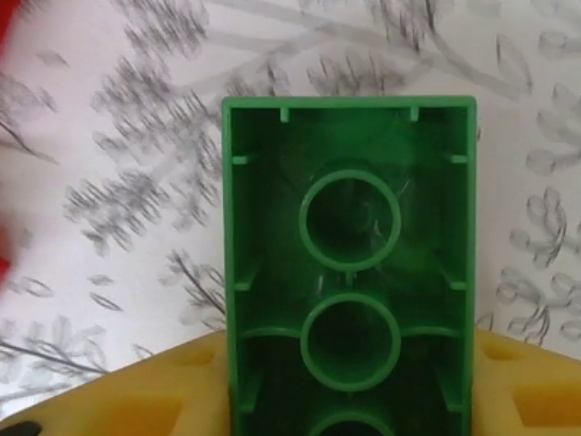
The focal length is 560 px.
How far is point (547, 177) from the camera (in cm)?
11.0
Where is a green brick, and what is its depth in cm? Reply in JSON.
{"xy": [350, 288], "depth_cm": 7.5}
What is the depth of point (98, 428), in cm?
6.8
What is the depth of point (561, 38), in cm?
11.1
